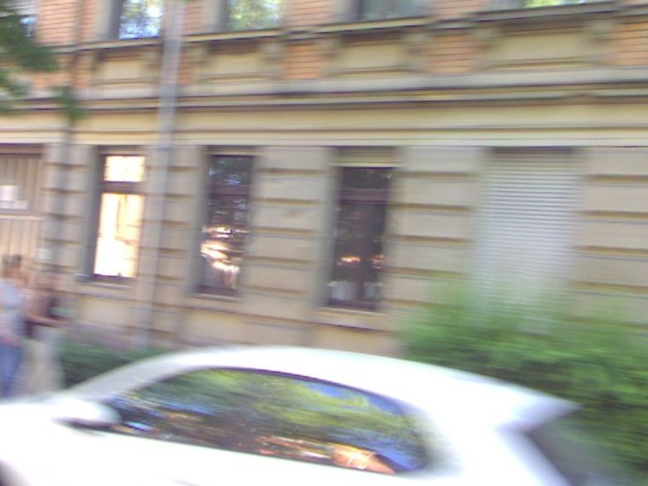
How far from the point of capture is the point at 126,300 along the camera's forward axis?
12409mm

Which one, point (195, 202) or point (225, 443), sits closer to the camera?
point (225, 443)

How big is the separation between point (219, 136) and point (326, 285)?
2580 mm

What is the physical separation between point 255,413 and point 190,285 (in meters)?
8.28

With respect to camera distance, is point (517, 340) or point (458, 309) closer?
point (517, 340)

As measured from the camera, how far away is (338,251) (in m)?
13.2

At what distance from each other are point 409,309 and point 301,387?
6733 millimetres

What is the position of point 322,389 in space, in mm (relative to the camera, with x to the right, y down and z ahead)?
(-13, 655, 3931)

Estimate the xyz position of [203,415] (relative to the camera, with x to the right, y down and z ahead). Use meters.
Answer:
(-0.58, 0.80, 4.00)

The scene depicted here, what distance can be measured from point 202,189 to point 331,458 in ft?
27.7

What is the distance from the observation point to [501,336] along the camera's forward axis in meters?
8.85

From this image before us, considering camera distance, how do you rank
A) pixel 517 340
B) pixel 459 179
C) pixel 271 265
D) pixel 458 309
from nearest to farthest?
pixel 517 340, pixel 458 309, pixel 459 179, pixel 271 265

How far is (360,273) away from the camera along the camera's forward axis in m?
11.2

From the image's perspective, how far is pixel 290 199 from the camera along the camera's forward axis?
11.4 m

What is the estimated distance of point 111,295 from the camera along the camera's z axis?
493 inches

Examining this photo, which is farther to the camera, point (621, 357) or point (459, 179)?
point (459, 179)

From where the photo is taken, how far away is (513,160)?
34.9ft

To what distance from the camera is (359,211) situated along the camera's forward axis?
13.8 meters

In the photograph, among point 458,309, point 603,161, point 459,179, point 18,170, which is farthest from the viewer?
point 18,170

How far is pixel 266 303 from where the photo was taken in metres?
11.4

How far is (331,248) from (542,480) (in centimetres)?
806

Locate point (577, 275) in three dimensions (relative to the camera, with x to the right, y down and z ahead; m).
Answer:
(2.76, 0.37, 9.86)

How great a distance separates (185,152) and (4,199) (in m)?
3.91
